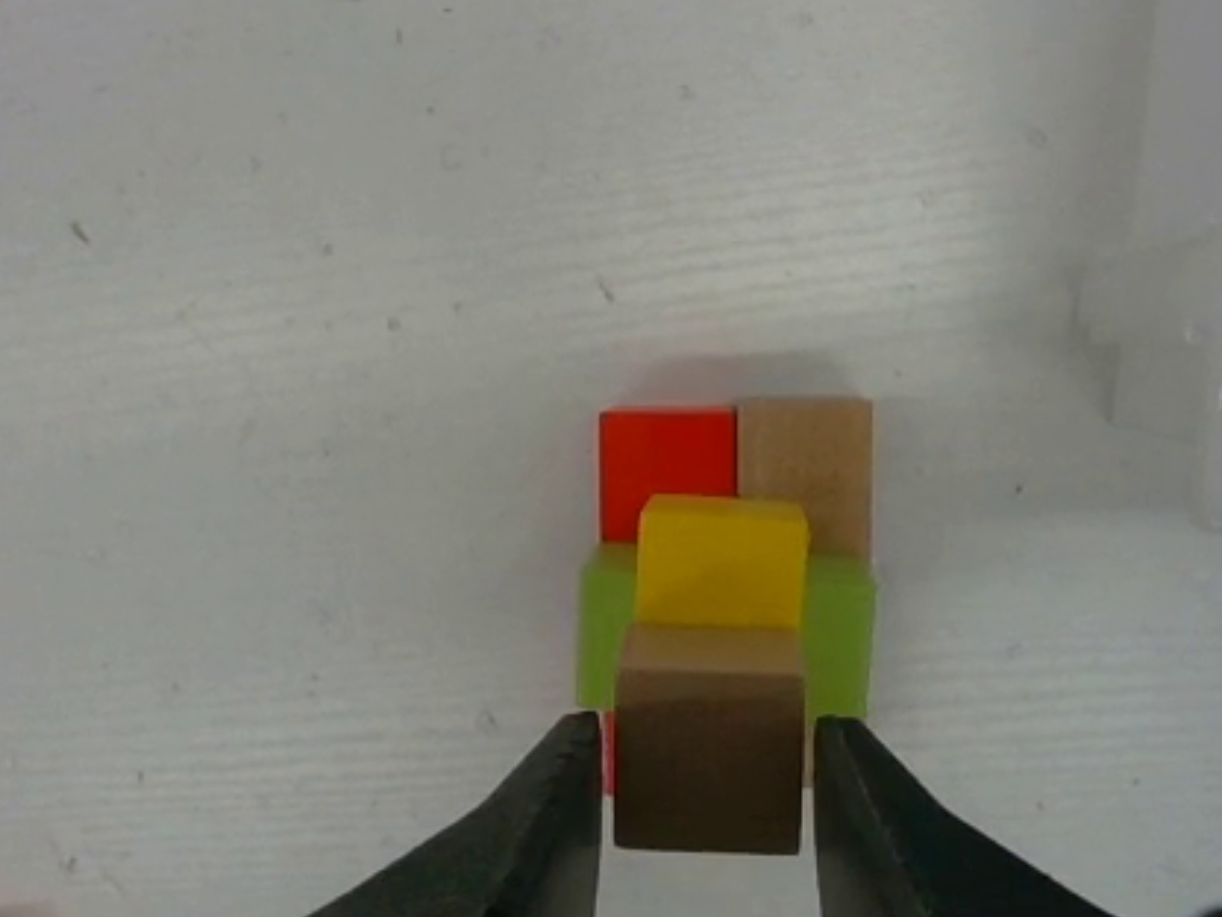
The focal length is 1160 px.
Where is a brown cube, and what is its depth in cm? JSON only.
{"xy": [712, 709], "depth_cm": 14.5}
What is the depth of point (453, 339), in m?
0.235
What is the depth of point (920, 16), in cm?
22.1
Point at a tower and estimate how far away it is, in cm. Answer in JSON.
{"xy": [724, 565], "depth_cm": 16.9}
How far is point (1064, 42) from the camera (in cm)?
22.1
